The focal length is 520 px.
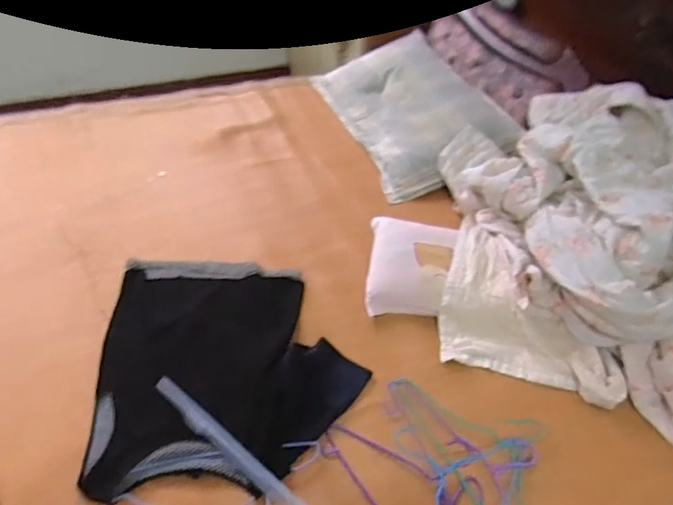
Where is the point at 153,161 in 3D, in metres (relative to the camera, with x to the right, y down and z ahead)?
(-0.512, -0.255, 1.472)

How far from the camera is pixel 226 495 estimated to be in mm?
858

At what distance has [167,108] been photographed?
1606 millimetres

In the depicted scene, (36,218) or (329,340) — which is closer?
(329,340)

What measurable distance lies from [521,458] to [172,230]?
93.4 cm

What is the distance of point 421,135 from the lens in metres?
1.512

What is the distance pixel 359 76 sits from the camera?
68.42 inches

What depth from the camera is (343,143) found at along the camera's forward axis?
1553 mm

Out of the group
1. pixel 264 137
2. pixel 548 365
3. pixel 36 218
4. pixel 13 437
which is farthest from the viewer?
pixel 264 137

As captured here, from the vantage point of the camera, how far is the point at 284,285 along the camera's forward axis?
47.45 inches

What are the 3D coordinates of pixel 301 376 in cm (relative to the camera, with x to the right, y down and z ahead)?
(-6.8, 24.0, 100.7)

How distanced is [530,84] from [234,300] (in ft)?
3.455

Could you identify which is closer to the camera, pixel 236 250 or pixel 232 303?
pixel 232 303

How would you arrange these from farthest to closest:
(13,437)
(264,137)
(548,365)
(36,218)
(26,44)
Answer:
(26,44)
(264,137)
(36,218)
(548,365)
(13,437)

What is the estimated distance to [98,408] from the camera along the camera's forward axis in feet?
3.107

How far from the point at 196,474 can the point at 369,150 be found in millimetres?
1024

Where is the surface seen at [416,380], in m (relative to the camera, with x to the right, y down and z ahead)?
(0.163, 0.261, 1.054)

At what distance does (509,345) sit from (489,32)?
1041 millimetres

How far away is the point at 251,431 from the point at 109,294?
46.3 centimetres

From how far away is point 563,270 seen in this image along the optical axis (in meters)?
1.051

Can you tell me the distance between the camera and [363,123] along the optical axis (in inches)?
64.94

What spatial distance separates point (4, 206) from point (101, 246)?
286 mm

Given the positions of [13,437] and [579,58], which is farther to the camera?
[579,58]
